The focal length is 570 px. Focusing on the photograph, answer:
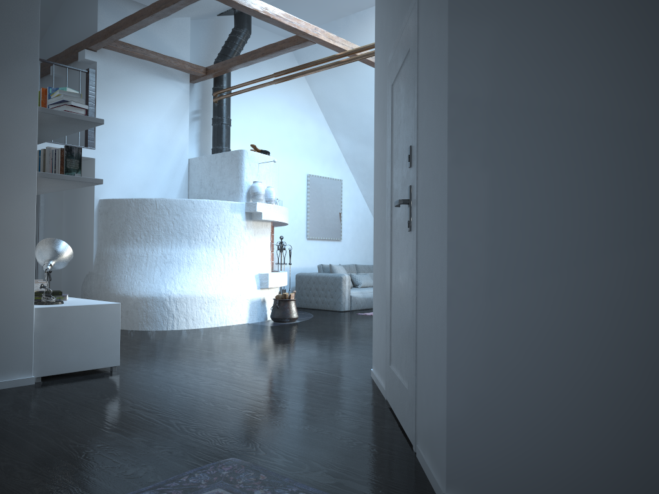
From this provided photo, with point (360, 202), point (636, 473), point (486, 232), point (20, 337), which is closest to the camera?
point (636, 473)

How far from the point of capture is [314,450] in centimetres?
254

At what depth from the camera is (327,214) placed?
10888 millimetres

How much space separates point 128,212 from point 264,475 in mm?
5586

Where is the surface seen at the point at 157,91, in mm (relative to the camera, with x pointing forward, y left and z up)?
(7999, 2409, 2179)

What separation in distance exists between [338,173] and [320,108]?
129 centimetres

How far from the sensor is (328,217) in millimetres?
10916

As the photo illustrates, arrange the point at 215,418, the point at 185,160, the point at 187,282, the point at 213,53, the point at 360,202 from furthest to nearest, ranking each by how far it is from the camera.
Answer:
the point at 360,202 > the point at 213,53 > the point at 185,160 > the point at 187,282 > the point at 215,418

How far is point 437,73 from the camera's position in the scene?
217cm

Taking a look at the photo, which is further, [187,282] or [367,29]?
[367,29]

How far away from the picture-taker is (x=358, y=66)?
9717 mm

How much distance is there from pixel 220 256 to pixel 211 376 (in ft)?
11.0

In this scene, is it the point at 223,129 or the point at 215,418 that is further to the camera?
the point at 223,129

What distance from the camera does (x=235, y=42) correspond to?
8.50m

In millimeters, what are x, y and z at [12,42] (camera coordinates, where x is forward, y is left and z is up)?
(3731, 2066, 1336)

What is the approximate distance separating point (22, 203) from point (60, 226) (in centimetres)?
443

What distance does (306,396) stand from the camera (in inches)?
139

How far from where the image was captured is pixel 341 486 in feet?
7.02

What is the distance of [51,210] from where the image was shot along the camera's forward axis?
25.5ft

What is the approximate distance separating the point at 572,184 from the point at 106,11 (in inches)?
290

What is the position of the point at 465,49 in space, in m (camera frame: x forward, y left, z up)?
(1.96, -0.47, 0.67)

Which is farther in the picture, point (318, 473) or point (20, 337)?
point (20, 337)

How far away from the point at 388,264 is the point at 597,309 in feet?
5.93
